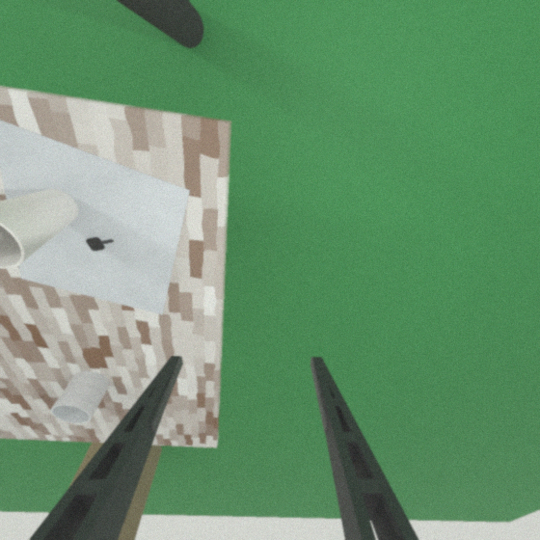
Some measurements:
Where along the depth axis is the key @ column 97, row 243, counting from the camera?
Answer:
Estimated at 0.387 m.
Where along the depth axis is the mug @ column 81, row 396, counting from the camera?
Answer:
Estimated at 0.529 m.
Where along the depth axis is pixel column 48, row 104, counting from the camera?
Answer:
Estimated at 0.291 m.
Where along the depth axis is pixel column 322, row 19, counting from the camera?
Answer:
Estimated at 0.695 m.
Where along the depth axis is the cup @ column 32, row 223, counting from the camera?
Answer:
Estimated at 0.281 m.
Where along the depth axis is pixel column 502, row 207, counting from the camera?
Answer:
Estimated at 1.005 m.
